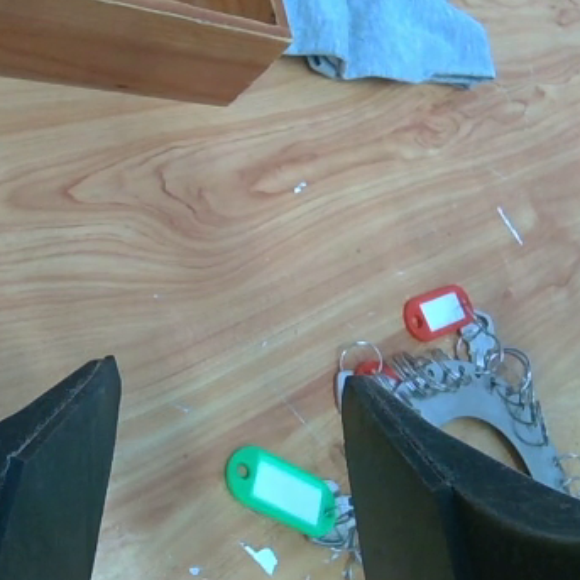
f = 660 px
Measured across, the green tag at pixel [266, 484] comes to 0.8 inches.
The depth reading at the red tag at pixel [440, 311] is 12.7 inches.
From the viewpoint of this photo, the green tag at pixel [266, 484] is 9.4 inches away.
